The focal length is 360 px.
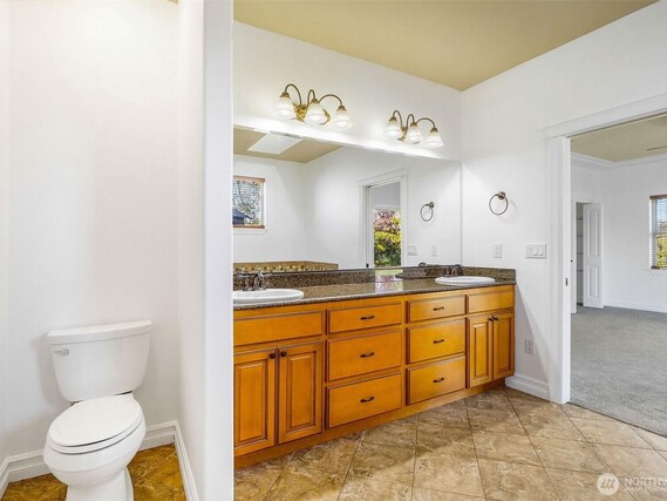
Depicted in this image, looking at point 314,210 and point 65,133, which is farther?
point 314,210

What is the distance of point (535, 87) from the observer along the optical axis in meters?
2.84

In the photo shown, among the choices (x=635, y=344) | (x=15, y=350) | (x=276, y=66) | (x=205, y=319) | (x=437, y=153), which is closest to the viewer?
(x=205, y=319)

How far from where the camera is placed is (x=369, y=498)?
1645mm

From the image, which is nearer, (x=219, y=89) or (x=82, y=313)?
(x=219, y=89)

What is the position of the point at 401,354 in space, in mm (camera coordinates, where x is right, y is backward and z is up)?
(432, -2316, -663)

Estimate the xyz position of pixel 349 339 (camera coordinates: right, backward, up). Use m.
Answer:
(0.09, -2.11, -0.52)

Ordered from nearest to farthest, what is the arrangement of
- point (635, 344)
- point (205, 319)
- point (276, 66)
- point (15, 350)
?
point (205, 319) → point (15, 350) → point (276, 66) → point (635, 344)

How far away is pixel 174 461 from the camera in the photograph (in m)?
1.95

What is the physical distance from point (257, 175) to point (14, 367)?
1.67 metres

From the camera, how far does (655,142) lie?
16.6 ft

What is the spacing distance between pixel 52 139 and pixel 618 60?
3.38 m

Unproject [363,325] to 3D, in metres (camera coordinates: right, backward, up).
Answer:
(0.18, -2.15, -0.44)

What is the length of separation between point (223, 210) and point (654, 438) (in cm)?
272

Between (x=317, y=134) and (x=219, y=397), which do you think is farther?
(x=317, y=134)

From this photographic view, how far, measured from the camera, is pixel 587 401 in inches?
104

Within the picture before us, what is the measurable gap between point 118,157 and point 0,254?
719 mm

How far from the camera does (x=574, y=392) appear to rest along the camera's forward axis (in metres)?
2.81

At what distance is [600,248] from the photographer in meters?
6.49

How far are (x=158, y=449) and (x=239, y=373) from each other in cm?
81

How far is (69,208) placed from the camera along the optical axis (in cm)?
189

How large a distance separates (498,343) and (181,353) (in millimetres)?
2305

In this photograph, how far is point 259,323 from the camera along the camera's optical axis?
5.98 feet
